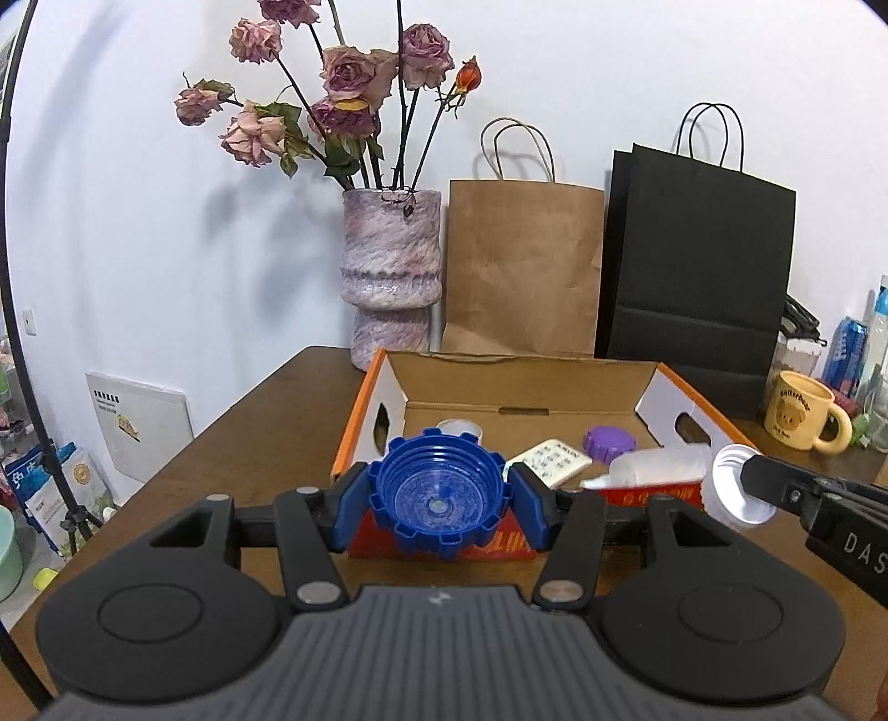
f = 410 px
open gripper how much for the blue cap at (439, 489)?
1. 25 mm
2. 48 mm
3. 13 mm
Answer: 2
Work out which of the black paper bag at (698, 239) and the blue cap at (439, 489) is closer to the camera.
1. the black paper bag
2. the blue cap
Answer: 2
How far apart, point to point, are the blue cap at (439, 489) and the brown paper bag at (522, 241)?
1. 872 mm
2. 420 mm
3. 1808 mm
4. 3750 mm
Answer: 2
